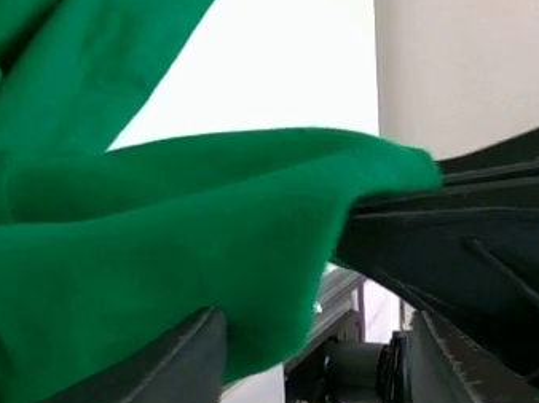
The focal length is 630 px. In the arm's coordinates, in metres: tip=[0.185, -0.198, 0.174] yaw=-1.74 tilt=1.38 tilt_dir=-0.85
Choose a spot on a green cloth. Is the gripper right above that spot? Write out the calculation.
Green cloth: at (21, 0)
Spot straight below the gripper: (260, 320)
Error right in the image ≈ 0.057 m (as if seen from straight overhead; perspective puts the point's pixel left of the landing spot)
Error up in the image ≈ 0.114 m
Image right, in the arm's axes = (cos(yaw), sin(yaw)) = (cos(-1.74), sin(-1.74)) = (-0.168, -0.986)
Image up, in the arm's axes = (-sin(yaw), cos(yaw)) = (0.986, -0.168)
Move = error right × image right + error up × image up = 0.057 × (-0.168, -0.986) + 0.114 × (0.986, -0.168) = (0.103, -0.075) m
New position = tip + move = (0.185, -0.198) + (0.103, -0.075) = (0.288, -0.273) m
Distance to move = √(0.103² + (-0.075)²) = 0.127 m
Lined up (within 0.02 m)? 0.127 ≥ 0.02, so no
